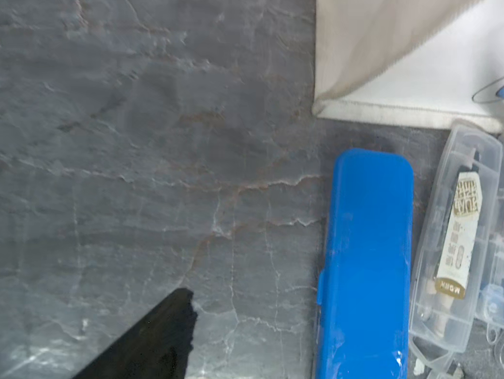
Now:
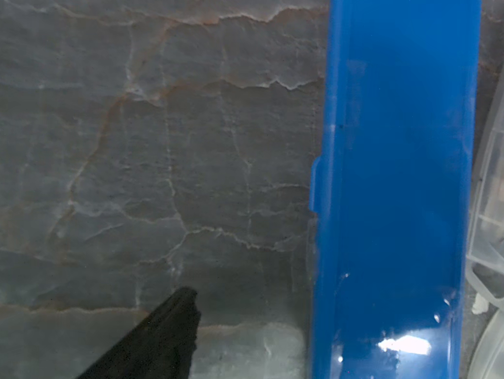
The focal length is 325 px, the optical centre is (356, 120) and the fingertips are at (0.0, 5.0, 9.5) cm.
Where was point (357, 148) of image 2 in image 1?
[347, 262]
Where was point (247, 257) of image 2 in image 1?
[273, 337]
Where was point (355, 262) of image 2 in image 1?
[345, 333]
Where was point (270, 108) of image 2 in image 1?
[293, 238]
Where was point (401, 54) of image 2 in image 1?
[371, 208]
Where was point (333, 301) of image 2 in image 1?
[331, 362]
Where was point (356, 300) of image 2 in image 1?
[345, 359]
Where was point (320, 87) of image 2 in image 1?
[323, 224]
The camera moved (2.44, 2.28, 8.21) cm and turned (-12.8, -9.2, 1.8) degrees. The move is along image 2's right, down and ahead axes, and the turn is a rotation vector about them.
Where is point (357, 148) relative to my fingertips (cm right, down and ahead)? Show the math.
Match in image 1: (347, 262)
Lens distortion: small
Without the rotation = (347, 262) rotated by (12.8, 9.2, -1.8) degrees = (402, 182)
Shift in x = 402 - 357 = 45 px
Pixels from centre = 402 - 356 = 46 px
Depth = (focal length * move right - pixels from centre * move ahead) / shift = (325 * 2.44 - 46 * 8.21) / 45 = (793 - 377.66) / 45 = 415.34 / 45 = 9.2 cm
Right of the camera = (x - centre x) * depth / focal length = (357 - 356) * 9.2 / 325 = 0.0 cm
Down from the camera = (y - centre y) * depth / focal length = (148 - 120) * 9.2 / 325 = 0.8 cm
Offset = (right, down, depth) - fingertips = (0.0, 0.8, 9.2) - (0.0, 5.0, 9.5) = (0.0, -4.2, -0.3) cm
Between the fingers? no
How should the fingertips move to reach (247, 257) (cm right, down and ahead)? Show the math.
Match in image 1: (273, 337)
Lens distortion: small
Without the rotation = (273, 337) rotated by (12.8, 9.2, -1.8) degrees = (338, 242)
Shift in x = 338 - 247 = 91 px
Pixels from centre = 338 - 356 = -18 px
Depth = (focal length * move right - pixels from centre * move ahead) / shift = (325 * 2.44 - (-18) * 8.21) / 91 = (793 - (-147.78)) / 91 = 940.78 / 91 = 10.3 cm
Right of the camera ≈ -3.5 cm
Down from the camera ≈ 4.1 cm
Offset = (right, down, depth) - fingertips = (-3.5, 4.1, 10.3) - (0.0, 5.0, 9.5) = (-3.5, -0.9, 0.8) cm
Between the fingers? maybe
